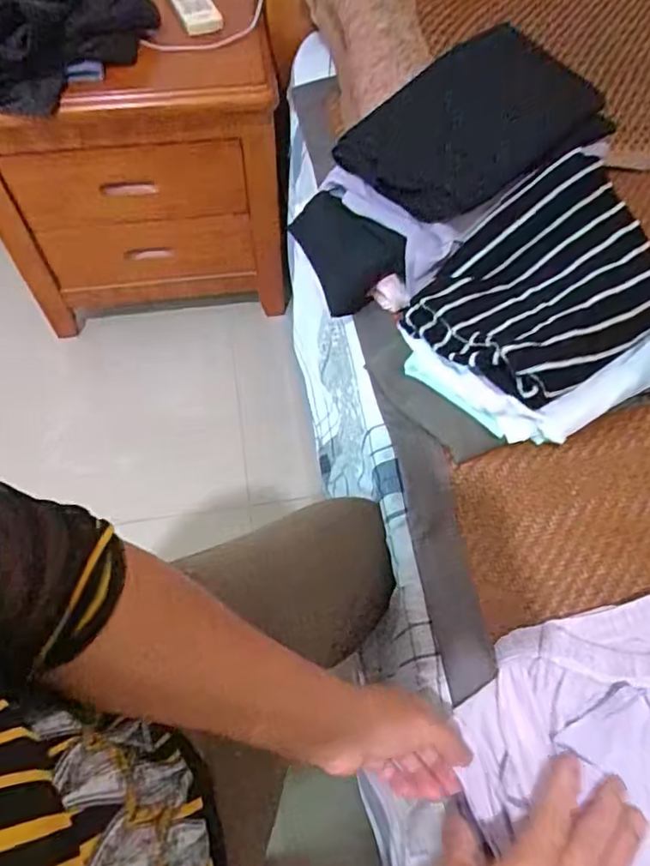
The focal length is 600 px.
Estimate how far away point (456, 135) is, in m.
0.55
